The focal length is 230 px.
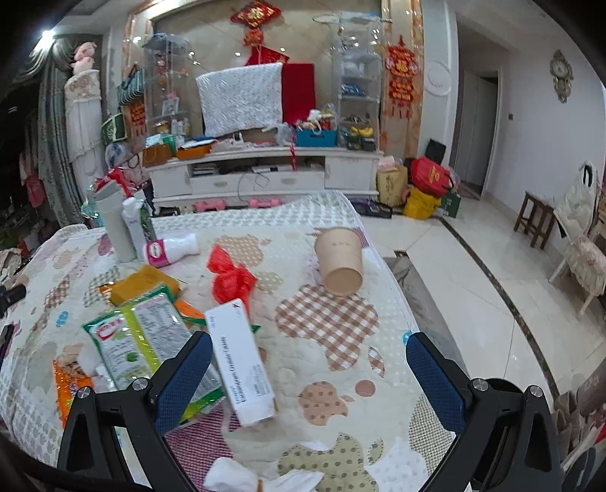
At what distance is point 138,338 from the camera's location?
18.0cm

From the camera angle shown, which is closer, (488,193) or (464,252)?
(464,252)

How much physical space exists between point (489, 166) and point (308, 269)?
3326mm

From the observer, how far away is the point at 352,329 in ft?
0.935

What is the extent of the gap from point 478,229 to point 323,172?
5.115 ft

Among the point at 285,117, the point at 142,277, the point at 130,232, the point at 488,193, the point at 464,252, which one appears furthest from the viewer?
the point at 488,193

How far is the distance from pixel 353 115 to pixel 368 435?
78.23 inches

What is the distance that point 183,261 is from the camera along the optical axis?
0.397 meters

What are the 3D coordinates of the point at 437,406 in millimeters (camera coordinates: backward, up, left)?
(-69, -54, -52)

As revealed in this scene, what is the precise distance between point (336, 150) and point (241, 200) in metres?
0.850

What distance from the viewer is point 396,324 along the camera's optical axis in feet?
0.952

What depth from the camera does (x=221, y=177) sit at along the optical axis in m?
1.681

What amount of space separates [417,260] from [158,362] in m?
1.392

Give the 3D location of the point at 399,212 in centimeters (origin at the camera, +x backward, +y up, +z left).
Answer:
(-182.7, 46.9, -80.5)

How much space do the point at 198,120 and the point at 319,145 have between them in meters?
1.164

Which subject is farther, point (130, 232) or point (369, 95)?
point (369, 95)

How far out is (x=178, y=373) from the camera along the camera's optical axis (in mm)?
73

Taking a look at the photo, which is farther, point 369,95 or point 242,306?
point 369,95

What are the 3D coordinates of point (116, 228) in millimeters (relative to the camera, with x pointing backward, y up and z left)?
(-357, 81, 382)

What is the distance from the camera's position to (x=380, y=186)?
1.743m

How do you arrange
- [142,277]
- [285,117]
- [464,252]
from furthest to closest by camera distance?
1. [285,117]
2. [464,252]
3. [142,277]

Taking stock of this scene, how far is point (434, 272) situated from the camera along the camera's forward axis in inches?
47.56

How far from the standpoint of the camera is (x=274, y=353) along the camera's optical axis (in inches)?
10.09
